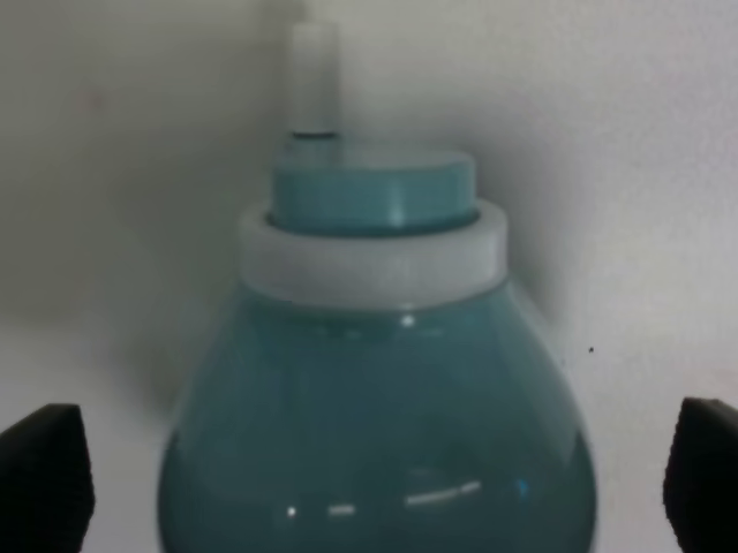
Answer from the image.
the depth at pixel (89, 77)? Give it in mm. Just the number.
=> 149
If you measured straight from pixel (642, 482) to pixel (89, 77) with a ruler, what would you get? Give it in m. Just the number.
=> 0.159
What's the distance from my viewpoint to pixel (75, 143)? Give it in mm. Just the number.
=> 153
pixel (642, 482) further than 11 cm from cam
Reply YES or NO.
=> YES
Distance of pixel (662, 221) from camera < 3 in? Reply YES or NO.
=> NO
